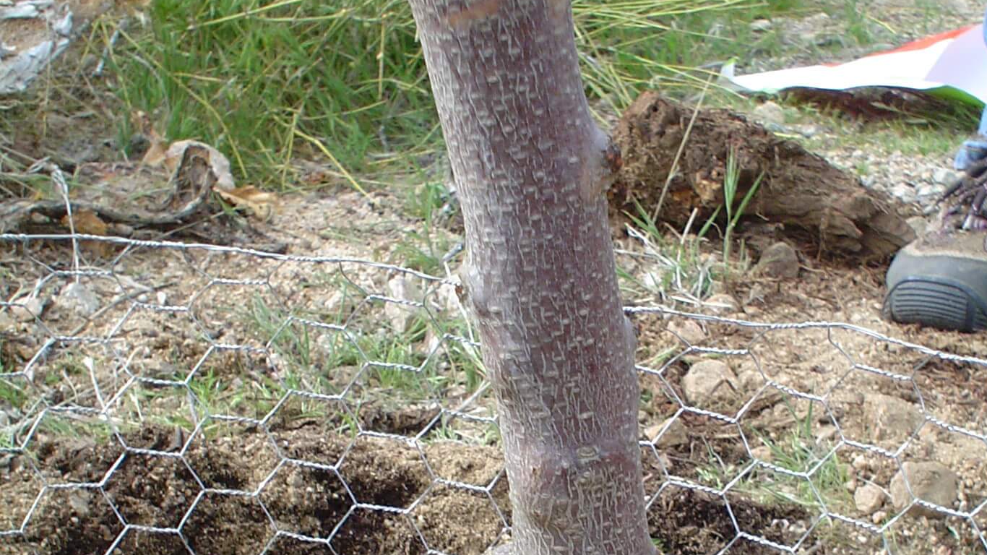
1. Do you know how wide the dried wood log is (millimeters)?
65 mm
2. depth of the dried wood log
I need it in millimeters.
1141 mm
